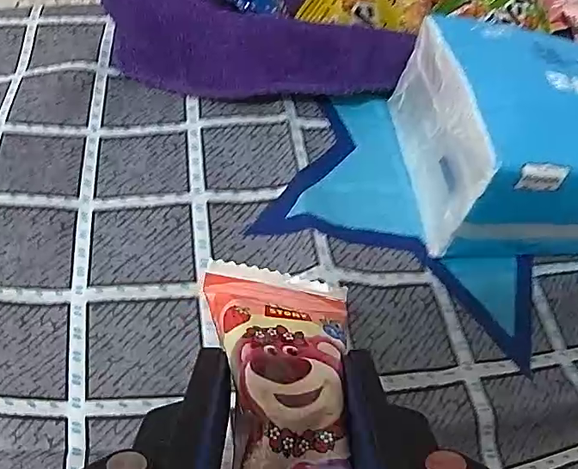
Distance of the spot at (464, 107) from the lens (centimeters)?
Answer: 16.9 cm
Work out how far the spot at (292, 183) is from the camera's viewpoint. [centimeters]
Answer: 20.4 cm
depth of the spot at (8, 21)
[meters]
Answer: 0.234 m
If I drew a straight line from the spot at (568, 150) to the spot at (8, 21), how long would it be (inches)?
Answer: 10.5 in
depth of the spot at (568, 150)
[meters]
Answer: 0.158 m
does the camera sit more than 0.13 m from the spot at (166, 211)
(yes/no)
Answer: yes
